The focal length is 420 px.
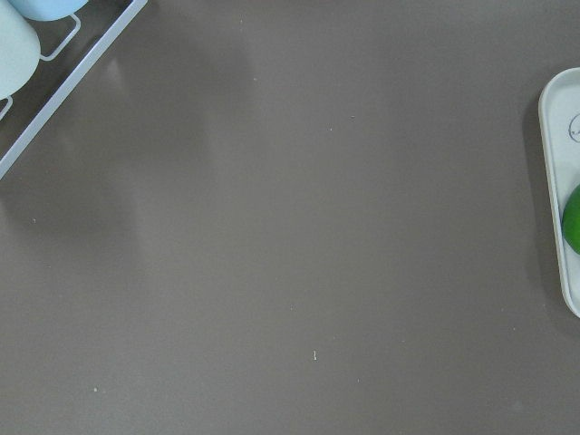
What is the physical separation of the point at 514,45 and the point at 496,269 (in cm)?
19.8

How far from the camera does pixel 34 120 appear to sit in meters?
0.358

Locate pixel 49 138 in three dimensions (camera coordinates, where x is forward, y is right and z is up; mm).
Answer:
(362, -207, 70)

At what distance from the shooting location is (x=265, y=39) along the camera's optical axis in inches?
14.48

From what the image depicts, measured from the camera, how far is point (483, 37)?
1.215ft

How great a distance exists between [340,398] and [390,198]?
17.7 cm

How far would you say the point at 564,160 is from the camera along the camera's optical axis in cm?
36.6

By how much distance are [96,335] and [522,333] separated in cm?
36.5

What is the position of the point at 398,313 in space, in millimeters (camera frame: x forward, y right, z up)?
(362, 93, -81)

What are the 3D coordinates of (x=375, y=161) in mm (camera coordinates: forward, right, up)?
(366, 74, 50)

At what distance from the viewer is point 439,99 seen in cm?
36.8

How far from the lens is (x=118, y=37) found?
0.366 m

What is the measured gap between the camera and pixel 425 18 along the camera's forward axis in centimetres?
37.0

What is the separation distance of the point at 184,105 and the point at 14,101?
0.473 feet

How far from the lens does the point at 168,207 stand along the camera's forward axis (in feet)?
1.186

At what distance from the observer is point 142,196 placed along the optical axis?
0.362 meters

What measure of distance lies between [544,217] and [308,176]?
0.684 feet

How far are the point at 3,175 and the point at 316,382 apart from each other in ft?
1.058
